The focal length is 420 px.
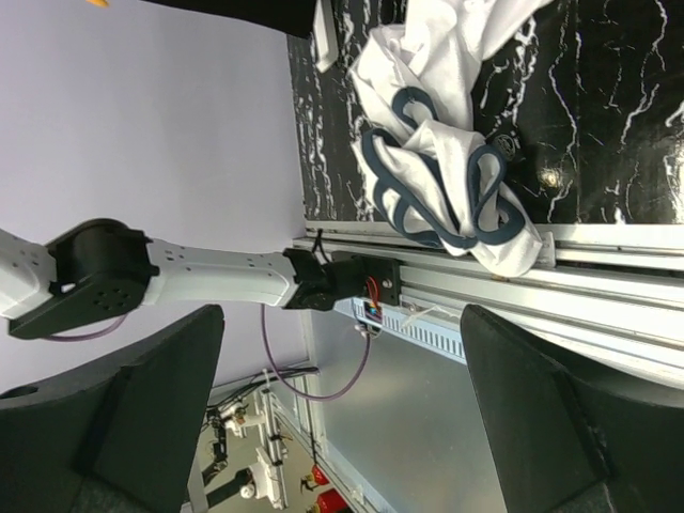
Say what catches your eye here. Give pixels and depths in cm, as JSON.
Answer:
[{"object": "black marble table", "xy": [545, 128], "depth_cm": 36.7}]

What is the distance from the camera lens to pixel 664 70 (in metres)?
0.283

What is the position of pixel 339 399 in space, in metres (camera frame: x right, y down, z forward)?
(-0.014, 0.287, 0.869)

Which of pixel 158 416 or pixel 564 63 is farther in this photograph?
pixel 564 63

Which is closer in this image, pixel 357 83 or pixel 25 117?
pixel 357 83

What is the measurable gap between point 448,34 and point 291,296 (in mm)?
372

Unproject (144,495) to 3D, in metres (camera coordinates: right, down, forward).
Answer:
(-0.045, 0.052, 0.092)

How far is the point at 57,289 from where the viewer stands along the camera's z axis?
38.8 cm

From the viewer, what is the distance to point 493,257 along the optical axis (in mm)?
413

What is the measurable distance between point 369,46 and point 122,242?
1.048 feet

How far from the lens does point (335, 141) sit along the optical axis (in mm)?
705

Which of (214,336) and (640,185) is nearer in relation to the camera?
(214,336)

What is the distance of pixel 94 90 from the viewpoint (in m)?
0.740

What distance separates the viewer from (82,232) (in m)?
0.404

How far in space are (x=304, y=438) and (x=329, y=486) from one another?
1839mm

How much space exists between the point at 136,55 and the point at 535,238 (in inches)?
30.23

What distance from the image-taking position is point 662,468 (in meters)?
0.058

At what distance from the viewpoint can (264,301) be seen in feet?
1.868
